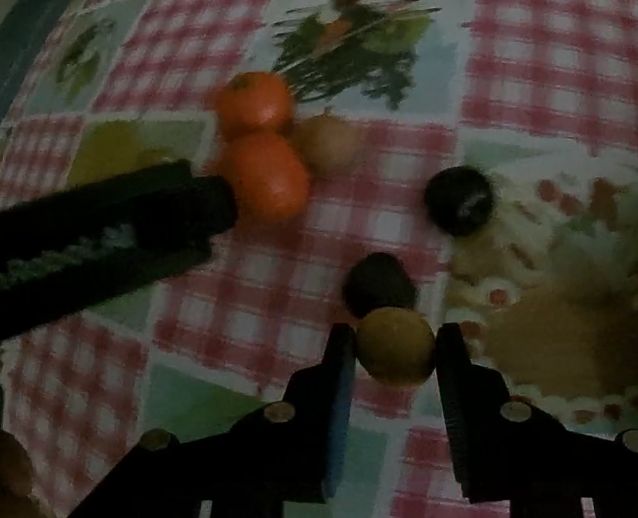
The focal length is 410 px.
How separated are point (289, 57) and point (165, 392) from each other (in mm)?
182

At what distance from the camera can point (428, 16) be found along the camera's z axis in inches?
7.14

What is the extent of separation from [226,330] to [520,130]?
156mm

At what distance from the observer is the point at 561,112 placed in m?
0.150

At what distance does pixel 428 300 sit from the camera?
0.154 metres

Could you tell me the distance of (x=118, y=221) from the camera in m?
0.074

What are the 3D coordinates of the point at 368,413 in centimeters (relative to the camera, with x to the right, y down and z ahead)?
(1.8, 6.0, 15.1)

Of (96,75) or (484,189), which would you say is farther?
(96,75)

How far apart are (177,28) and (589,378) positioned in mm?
312

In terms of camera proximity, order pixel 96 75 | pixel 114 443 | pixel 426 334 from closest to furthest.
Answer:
pixel 426 334 → pixel 114 443 → pixel 96 75

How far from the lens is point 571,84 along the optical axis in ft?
0.494

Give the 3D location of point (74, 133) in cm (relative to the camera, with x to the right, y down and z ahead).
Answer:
(-18.2, -8.5, 24.9)

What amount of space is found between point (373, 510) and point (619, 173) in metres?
0.174

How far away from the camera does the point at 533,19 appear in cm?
16.3

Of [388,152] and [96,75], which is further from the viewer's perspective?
[96,75]

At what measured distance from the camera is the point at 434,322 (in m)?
0.151

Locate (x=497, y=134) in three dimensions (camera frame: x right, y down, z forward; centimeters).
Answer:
(7.6, -5.4, 15.8)

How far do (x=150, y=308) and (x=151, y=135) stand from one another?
3.97 inches

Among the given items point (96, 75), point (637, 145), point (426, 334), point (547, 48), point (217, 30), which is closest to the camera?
point (426, 334)

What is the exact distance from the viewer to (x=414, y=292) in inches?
5.61

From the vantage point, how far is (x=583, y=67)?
0.150 meters
